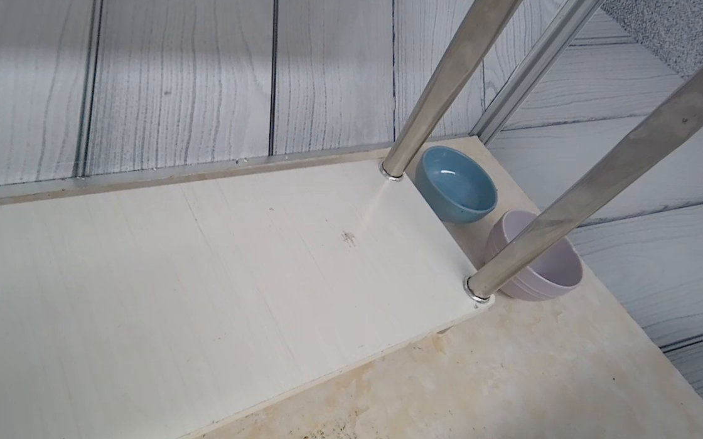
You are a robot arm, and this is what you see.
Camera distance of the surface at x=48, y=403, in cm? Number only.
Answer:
20.2
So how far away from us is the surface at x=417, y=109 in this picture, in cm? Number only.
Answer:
46.8
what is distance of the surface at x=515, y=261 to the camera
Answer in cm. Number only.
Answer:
40.8
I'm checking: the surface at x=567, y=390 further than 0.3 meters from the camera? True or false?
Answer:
true
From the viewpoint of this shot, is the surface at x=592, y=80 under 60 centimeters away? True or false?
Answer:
false
